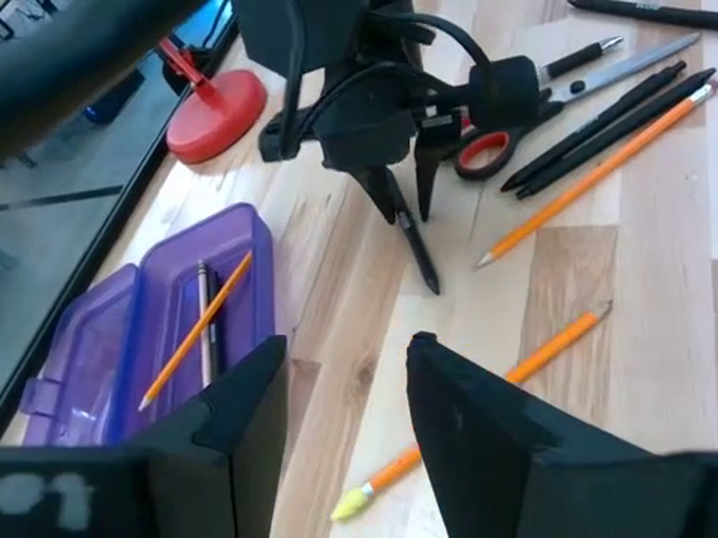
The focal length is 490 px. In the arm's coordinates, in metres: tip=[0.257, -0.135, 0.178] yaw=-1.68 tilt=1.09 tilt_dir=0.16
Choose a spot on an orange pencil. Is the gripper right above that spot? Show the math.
Orange pencil: pixel (195, 328)
Going straight down, the gripper lands at: (505, 523)
Offset right in the picture ≈ -0.213 m
Offset up in the picture ≈ 0.173 m
Picture right, in the arm's axes = (cos(yaw), sin(yaw)) = (cos(-1.68), sin(-1.68)) = (-0.109, -0.994)
Picture up, in the arm's axes = (-sin(yaw), cos(yaw)) = (0.994, -0.109)
Move = offset right × picture right + offset up × picture up = -0.213 × (-0.109, -0.994) + 0.173 × (0.994, -0.109) = (0.195, 0.193) m
Goal = tip + move = (0.257, -0.135) + (0.195, 0.193) = (0.452, 0.058) m
Distance to move = √(0.195² + 0.193²) = 0.274 m
Lined up (within 0.02 m)? 0.274 ≥ 0.02, so no
